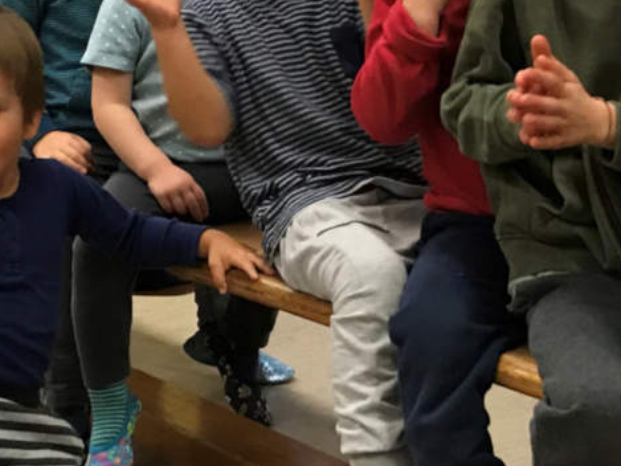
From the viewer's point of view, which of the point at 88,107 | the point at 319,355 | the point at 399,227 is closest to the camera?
the point at 399,227

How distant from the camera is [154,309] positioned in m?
3.95

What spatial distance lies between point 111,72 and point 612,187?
3.54ft

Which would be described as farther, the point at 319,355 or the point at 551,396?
the point at 319,355

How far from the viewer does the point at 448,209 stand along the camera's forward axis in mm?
2260

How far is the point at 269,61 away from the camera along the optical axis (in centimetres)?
252

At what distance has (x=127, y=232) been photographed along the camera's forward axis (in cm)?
259

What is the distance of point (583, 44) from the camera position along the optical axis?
200 centimetres

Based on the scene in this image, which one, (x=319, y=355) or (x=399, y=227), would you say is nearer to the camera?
(x=399, y=227)

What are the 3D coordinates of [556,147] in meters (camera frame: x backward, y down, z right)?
(-1.92, -0.10, 0.29)

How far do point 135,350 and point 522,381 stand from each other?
5.81ft

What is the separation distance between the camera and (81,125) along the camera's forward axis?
298cm

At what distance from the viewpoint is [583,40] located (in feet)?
6.58

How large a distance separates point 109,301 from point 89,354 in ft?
0.33

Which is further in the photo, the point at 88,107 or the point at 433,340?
the point at 88,107

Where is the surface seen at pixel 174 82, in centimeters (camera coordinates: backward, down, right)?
(-244, -22, -20)

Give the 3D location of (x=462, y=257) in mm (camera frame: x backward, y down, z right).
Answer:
(-2141, 31, 196)

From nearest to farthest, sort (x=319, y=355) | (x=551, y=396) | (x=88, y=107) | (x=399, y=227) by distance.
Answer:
(x=551, y=396) → (x=399, y=227) → (x=88, y=107) → (x=319, y=355)

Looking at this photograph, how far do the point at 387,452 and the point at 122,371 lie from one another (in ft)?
2.62

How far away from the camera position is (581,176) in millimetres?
1990

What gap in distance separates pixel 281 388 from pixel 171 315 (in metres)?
0.63

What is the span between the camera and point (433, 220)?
2.27m

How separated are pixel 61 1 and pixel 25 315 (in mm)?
732
